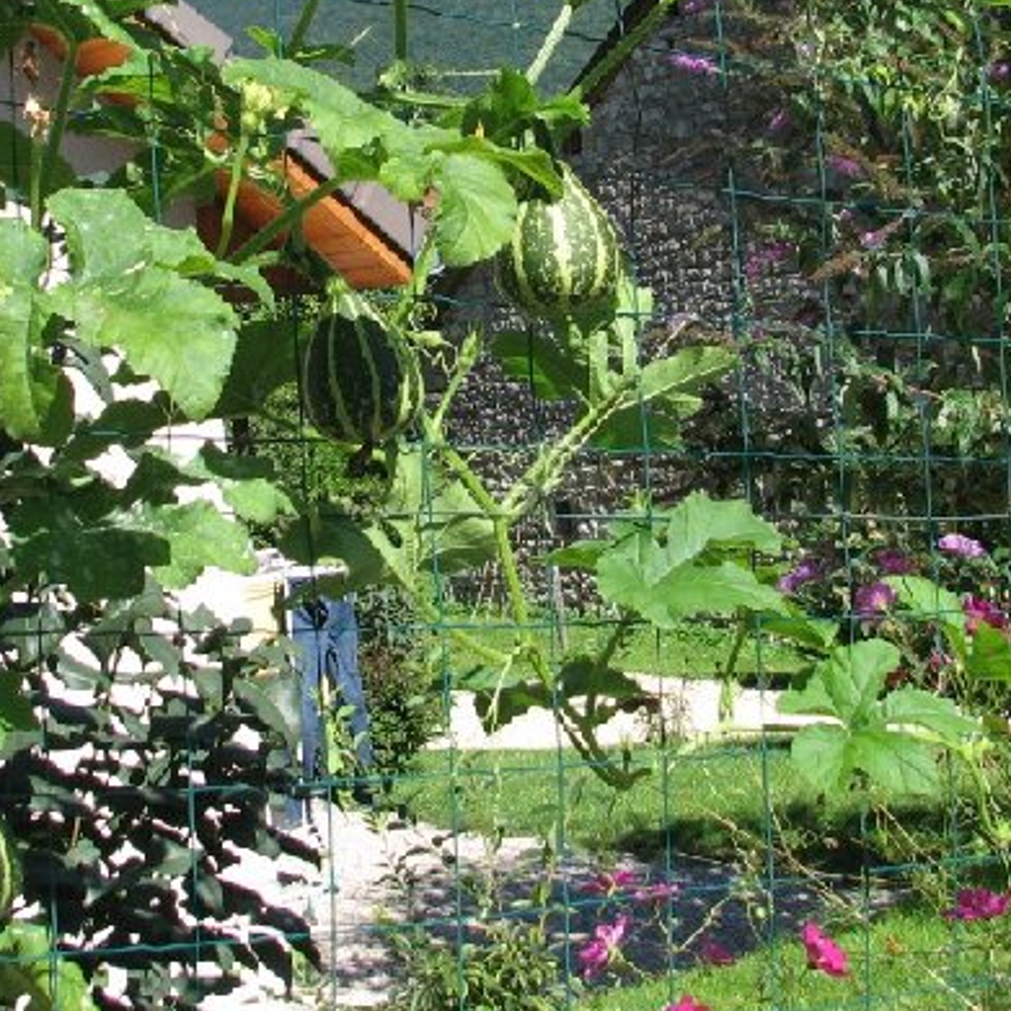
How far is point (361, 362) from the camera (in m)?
2.174
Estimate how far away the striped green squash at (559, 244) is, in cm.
235.4
